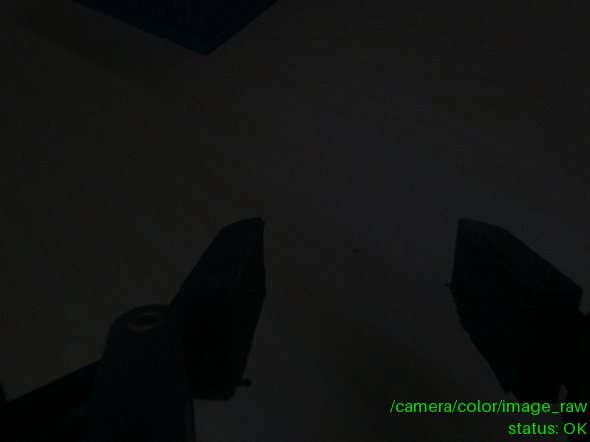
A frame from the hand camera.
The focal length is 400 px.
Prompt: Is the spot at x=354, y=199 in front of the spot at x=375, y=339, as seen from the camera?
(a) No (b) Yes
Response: a

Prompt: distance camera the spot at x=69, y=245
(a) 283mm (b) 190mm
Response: b

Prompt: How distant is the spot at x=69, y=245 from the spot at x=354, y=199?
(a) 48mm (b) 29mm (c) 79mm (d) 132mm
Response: d

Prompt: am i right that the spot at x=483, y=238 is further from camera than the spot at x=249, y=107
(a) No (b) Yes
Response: a

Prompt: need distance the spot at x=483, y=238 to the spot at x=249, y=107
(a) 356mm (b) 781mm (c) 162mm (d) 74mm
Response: c

